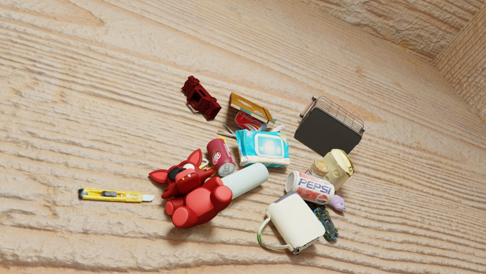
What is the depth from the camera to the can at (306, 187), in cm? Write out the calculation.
Edges: (286, 181), (333, 195)
Physical span parallel to the image plane ~ 15.4 cm
Span in the image = sqrt((333 - 286)**2 + (195 - 181)**2) = 49 px
Focal length ~ 350 px
Depth = focal length * physical span / span in the image = 350 * 15.4 / 49 = 110.0 cm
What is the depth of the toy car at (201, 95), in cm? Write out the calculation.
Edges: (184, 82), (215, 116)
Physical span parallel to the image plane ~ 15.7 cm
Span in the image = sqrt((215 - 184)**2 + (116 - 82)**2) = 46 px
Depth = focal length * physical span / span in the image = 350 * 15.7 / 46 = 119.5 cm
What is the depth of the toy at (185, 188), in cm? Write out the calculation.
Edges: (179, 163), (208, 221)
Physical span parallel to the image plane ~ 16.3 cm
Span in the image = sqrt((208 - 179)**2 + (221 - 163)**2) = 65 px
Depth = focal length * physical span / span in the image = 350 * 16.3 / 65 = 87.8 cm
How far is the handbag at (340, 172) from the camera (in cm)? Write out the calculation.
Edges: (323, 179), (347, 155)
Physical span parallel to the image plane ~ 11.7 cm
Span in the image = sqrt((347 - 323)**2 + (179 - 155)**2) = 34 px
Depth = focal length * physical span / span in the image = 350 * 11.7 / 34 = 120.4 cm
